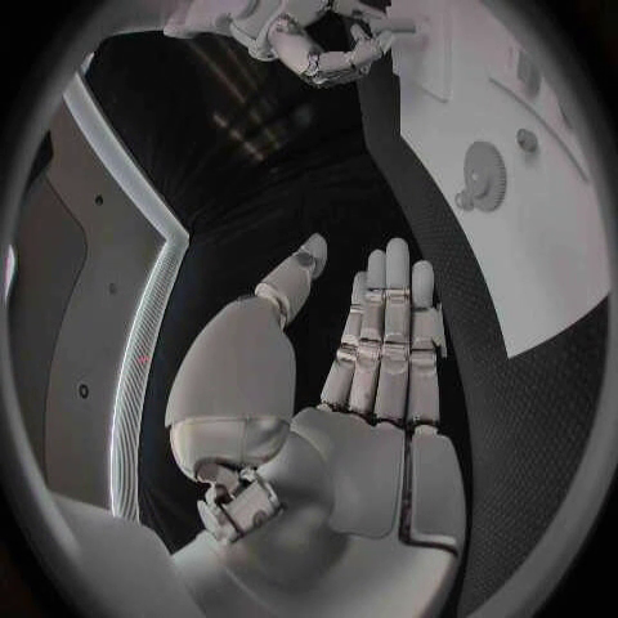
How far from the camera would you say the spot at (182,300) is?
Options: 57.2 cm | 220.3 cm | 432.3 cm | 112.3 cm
112.3 cm
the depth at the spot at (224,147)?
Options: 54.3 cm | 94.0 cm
94.0 cm
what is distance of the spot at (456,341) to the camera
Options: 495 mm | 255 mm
255 mm
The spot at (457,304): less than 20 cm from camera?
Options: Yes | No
No
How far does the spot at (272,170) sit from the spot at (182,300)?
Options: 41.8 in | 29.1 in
41.8 in
